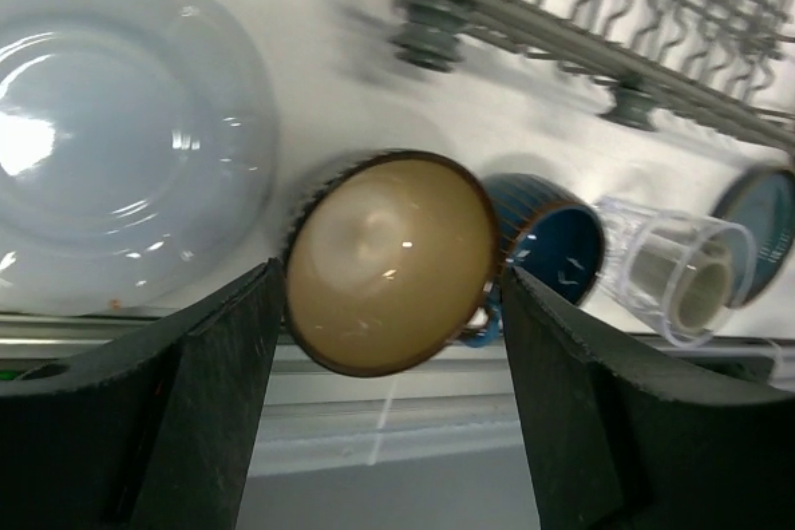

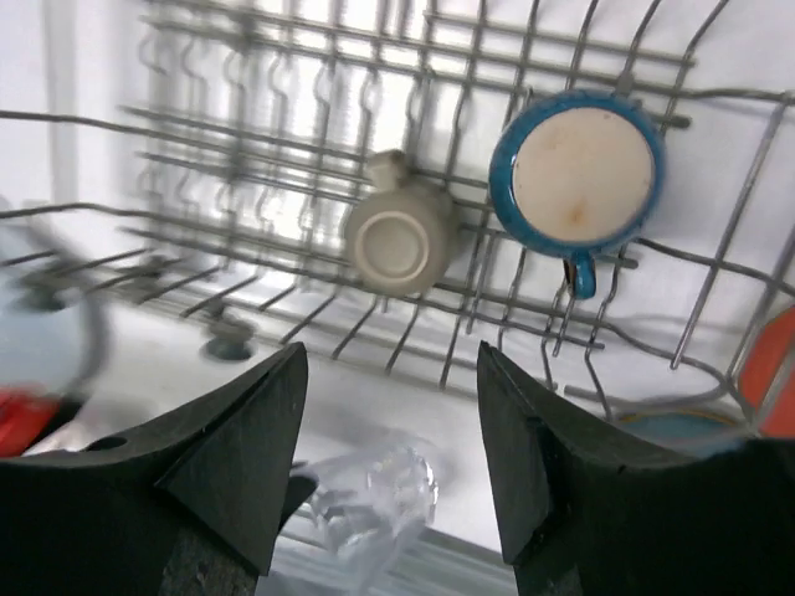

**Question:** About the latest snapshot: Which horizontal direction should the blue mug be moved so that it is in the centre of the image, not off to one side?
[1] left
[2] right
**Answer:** [1]

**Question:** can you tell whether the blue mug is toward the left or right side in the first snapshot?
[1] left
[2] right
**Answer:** [2]

